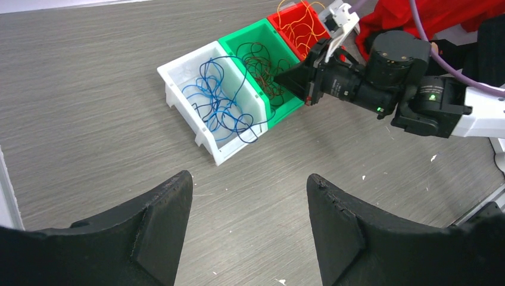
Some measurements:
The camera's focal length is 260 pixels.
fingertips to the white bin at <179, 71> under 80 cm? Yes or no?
yes
